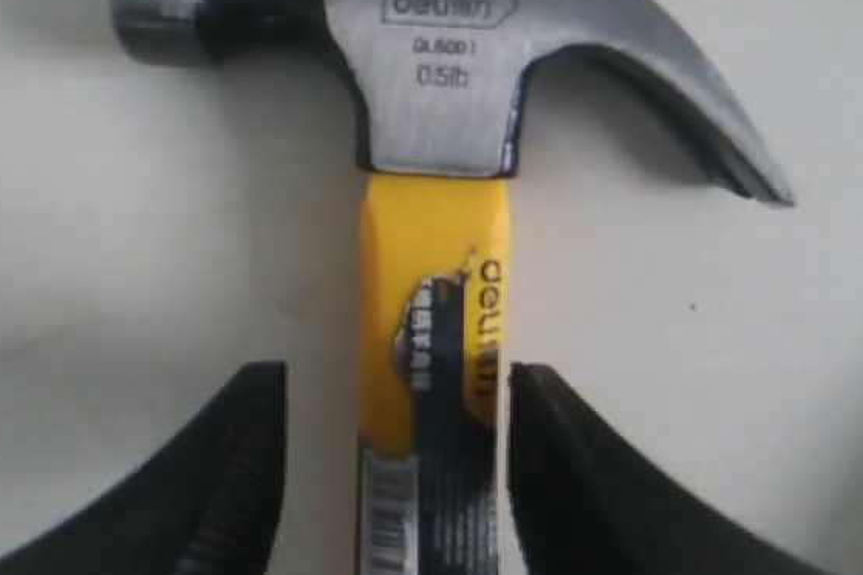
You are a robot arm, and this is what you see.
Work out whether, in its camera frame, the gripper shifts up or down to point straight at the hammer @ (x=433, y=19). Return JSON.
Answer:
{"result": "up"}
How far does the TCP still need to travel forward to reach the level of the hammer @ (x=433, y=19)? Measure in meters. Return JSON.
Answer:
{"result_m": 0.017}
